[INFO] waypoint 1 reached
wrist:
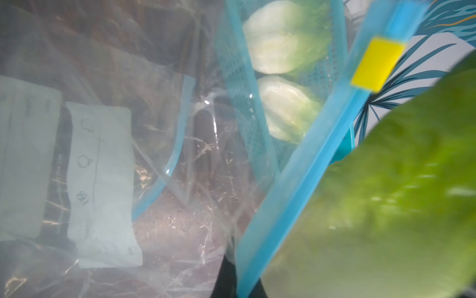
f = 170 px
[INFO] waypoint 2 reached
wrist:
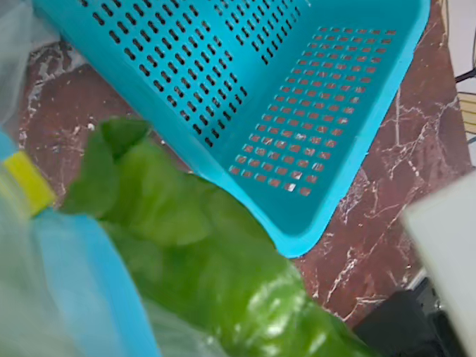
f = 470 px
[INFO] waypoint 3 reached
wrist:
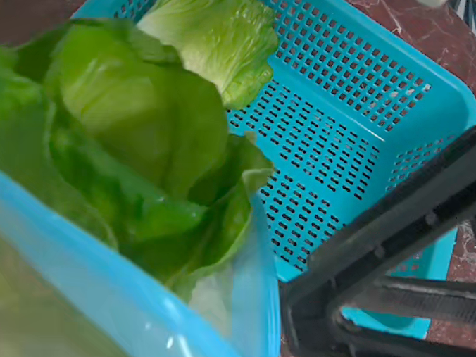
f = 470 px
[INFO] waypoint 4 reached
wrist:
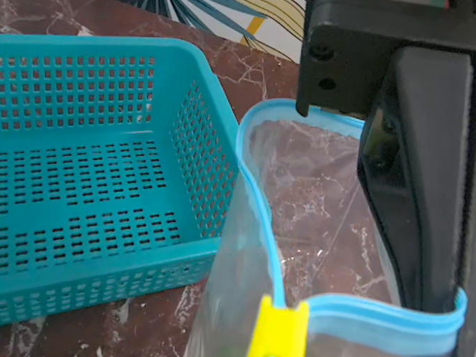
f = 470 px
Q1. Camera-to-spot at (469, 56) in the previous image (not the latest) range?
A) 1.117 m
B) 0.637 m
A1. B

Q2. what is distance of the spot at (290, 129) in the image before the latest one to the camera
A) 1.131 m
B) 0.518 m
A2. B

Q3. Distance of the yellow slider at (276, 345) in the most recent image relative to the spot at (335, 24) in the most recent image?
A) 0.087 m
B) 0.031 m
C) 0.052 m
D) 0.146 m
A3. A

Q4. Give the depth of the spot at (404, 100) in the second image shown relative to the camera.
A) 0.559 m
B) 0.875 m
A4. A

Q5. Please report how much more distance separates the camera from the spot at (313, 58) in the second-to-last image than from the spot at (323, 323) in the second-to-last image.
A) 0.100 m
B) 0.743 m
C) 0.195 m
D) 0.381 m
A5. D

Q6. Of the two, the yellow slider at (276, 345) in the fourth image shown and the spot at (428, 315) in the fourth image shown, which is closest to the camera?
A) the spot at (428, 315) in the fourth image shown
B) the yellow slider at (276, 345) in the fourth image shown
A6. B

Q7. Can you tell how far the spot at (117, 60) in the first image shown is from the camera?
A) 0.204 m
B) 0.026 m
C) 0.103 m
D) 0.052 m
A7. A

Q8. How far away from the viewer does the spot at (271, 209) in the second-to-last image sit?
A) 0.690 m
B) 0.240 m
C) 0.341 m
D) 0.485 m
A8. D

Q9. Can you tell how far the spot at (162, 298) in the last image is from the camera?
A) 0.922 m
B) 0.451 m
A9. B

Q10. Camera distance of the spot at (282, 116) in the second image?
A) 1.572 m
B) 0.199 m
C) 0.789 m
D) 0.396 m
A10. D

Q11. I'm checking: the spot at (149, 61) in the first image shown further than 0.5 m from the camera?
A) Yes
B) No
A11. B

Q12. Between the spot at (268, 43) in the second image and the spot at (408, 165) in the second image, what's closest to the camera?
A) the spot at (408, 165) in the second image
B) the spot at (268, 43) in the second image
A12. B

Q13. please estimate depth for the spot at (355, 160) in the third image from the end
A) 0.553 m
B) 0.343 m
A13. B

